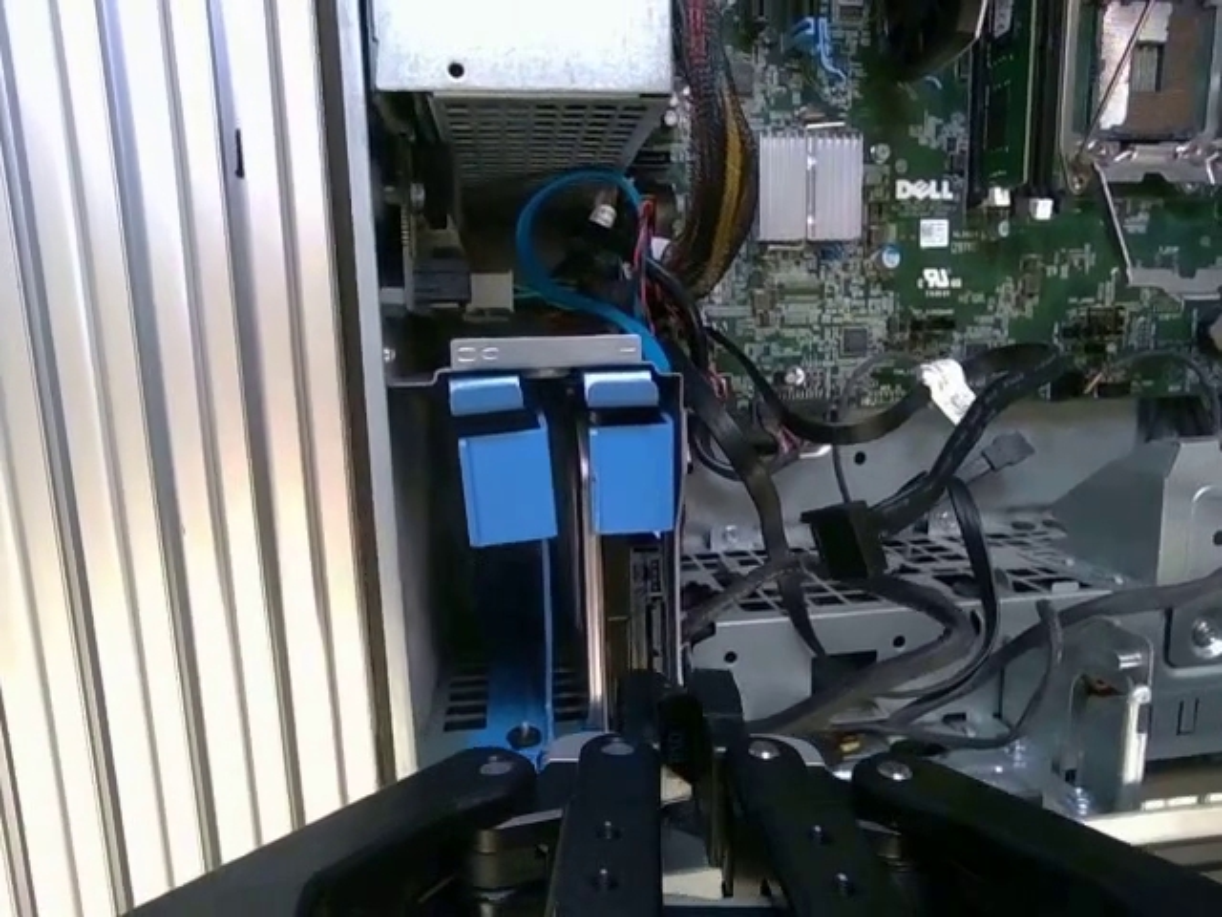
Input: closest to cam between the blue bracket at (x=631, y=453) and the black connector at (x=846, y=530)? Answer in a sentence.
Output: Of the blue bracket at (x=631, y=453) and the black connector at (x=846, y=530), the camera is closer to the black connector.
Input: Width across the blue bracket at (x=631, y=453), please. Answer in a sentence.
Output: The estimated width of the blue bracket at (x=631, y=453) is 20 millimeters.
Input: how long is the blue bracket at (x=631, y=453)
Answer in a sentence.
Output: The longest visible dimension of the blue bracket at (x=631, y=453) is 38 millimeters.
